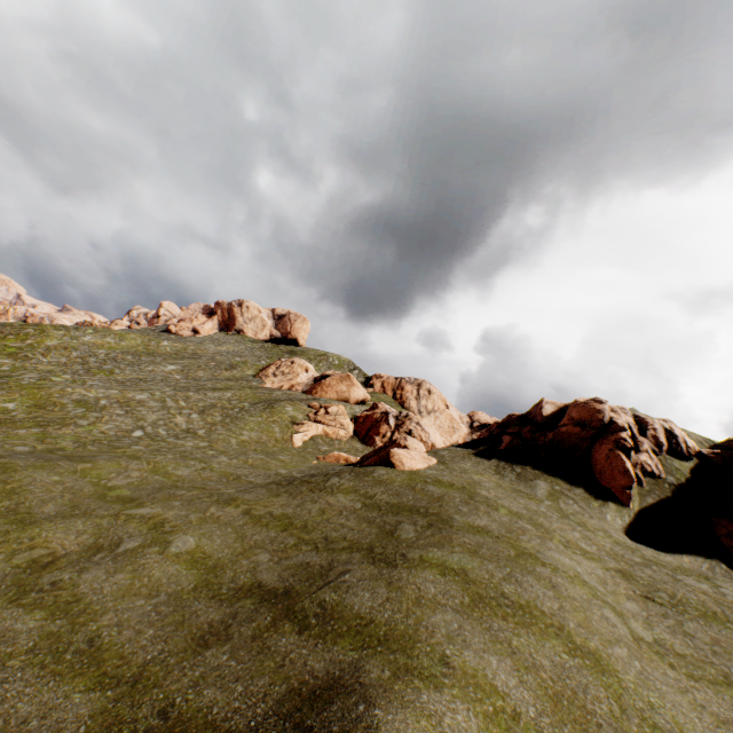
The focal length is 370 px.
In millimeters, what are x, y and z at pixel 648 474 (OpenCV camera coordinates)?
(15334, 5879, 19906)

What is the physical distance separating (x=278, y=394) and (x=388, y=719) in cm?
4704

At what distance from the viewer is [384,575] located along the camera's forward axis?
962cm

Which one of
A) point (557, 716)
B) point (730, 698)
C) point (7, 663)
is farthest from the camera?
point (730, 698)

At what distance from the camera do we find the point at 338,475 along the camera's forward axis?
60.1 ft

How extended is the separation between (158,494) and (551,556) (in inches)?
617

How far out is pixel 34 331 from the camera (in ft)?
182

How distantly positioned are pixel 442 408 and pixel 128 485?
64543 mm

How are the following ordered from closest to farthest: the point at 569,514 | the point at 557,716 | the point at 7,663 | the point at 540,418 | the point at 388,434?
the point at 557,716
the point at 7,663
the point at 569,514
the point at 540,418
the point at 388,434

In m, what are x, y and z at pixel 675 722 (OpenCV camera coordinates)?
(5.77, 6.64, 6.85)

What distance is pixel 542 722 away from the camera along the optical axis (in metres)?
5.92

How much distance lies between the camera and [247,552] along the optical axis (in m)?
11.7

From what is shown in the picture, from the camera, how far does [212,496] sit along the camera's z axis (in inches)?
637

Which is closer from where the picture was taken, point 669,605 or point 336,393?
point 669,605

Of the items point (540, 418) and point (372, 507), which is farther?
point (540, 418)

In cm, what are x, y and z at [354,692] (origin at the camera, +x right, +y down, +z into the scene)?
(-19, 510, 573)

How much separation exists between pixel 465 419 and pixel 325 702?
7355cm

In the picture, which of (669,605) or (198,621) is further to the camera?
(669,605)

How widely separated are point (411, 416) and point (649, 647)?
35.0m

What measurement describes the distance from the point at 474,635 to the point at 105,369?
58385 millimetres

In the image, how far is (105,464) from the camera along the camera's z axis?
19078mm

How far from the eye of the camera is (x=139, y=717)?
5711 millimetres

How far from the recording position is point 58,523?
40.4ft
